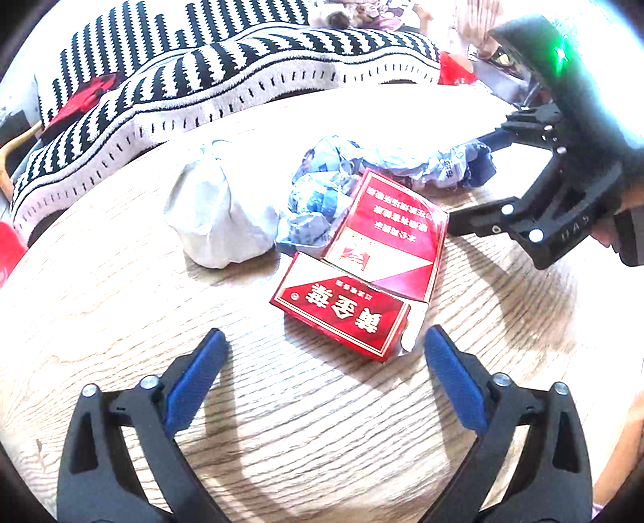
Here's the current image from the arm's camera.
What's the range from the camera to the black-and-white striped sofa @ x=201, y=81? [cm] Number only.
43.5
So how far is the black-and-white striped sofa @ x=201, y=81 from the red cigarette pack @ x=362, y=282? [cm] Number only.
64.5
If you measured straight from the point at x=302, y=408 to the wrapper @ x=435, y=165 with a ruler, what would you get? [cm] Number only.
16.7
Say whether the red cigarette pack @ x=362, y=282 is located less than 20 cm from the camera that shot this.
yep
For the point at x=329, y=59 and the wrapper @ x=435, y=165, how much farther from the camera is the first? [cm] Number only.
37.1
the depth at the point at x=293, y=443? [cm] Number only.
9.0
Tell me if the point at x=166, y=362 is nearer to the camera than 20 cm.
yep
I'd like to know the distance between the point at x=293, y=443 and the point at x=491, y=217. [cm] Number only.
15.5
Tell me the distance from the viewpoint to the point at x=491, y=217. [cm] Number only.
11.5
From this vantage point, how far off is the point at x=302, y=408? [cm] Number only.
9.9
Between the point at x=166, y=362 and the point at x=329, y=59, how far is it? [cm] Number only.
75.0
